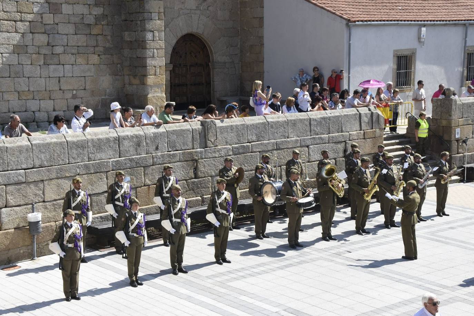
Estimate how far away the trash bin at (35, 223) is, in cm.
1239.8
